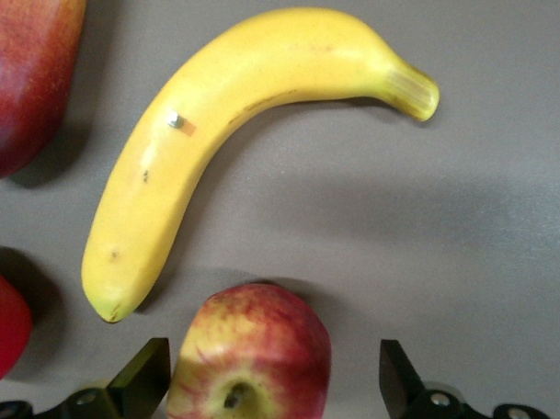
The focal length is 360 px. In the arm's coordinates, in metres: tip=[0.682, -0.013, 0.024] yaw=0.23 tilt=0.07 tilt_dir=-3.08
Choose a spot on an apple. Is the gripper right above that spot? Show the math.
Apple: at (251, 367)
Going straight down, the gripper lands at: (274, 359)
Error right in the image ~ -0.004 m
Error up in the image ~ 0.012 m (measured parallel to the ground, though from here the point appears below the landing spot)
Image right, in the arm's axes = (cos(yaw), sin(yaw)) = (cos(0.23), sin(0.23)) = (0.974, 0.228)
Image up, in the arm's axes = (-sin(yaw), cos(yaw)) = (-0.228, 0.974)
Move = error right * image right + error up * image up = -0.004 * (0.974, 0.228) + 0.012 * (-0.228, 0.974) = (-0.007, 0.011) m
New position = tip + move = (0.682, -0.013) + (-0.007, 0.011) = (0.675, -0.002) m
Distance to move = sqrt((-0.007)**2 + 0.011**2) = 0.013 m
Lined up (within 0.02 m)? 0.013 < 0.02, so yes
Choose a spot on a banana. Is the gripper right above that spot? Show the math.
Banana: at (200, 108)
Going straight down, the gripper lands at: (274, 359)
Error right in the image ~ -0.026 m
Error up in the image ~ 0.111 m
Image right, in the arm's axes = (cos(yaw), sin(yaw)) = (cos(0.23), sin(0.23)) = (0.974, 0.228)
Image up, in the arm's axes = (-sin(yaw), cos(yaw)) = (-0.228, 0.974)
Move = error right * image right + error up * image up = -0.026 * (0.974, 0.228) + 0.111 * (-0.228, 0.974) = (-0.051, 0.102) m
New position = tip + move = (0.682, -0.013) + (-0.051, 0.102) = (0.631, 0.089) m
Distance to move = sqrt((-0.051)**2 + 0.102**2) = 0.114 m
Lined up (within 0.02 m)? 0.114 >= 0.02, so no
